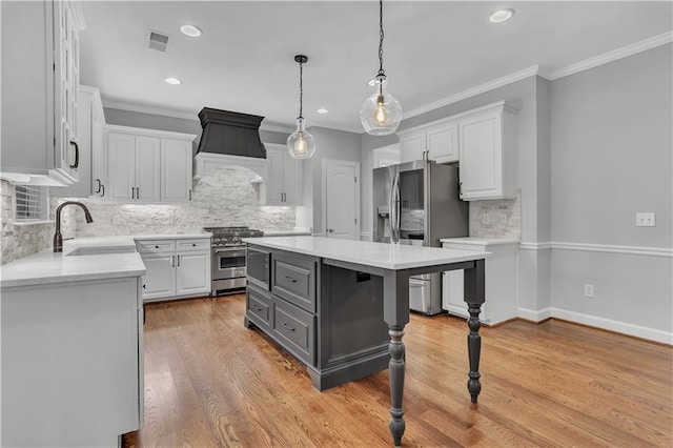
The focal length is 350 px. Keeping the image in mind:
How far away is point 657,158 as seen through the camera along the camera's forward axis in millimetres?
3264

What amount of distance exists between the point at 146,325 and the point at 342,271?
2.58 metres

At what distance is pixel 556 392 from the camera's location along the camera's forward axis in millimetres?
2326

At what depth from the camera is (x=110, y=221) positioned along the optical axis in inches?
198

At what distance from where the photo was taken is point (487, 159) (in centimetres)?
402

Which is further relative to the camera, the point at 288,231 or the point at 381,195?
the point at 288,231

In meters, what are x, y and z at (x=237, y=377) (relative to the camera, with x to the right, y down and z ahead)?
(-0.73, 1.12, 2.58)

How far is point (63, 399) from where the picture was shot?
1.56m

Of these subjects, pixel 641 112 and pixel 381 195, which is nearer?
pixel 641 112

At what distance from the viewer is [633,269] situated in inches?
135

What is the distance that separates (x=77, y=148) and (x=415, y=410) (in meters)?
2.56

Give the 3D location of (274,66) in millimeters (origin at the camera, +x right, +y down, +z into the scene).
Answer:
(-669, -1709, 3842)

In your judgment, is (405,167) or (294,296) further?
(405,167)

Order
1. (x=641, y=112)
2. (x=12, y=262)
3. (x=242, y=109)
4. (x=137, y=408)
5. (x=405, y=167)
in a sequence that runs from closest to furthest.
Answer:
1. (x=137, y=408)
2. (x=12, y=262)
3. (x=641, y=112)
4. (x=405, y=167)
5. (x=242, y=109)

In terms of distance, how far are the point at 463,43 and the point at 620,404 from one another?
3.10 meters

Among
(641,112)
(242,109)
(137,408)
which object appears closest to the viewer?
(137,408)

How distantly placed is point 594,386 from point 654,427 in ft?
1.54

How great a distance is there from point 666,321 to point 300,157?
3.74 meters

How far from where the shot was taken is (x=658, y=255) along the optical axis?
3.25 meters

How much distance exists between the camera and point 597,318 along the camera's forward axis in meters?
3.66

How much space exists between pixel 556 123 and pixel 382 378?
3.40m

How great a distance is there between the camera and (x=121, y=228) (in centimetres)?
509

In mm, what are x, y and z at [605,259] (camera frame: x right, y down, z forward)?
(2743, 360, 3609)
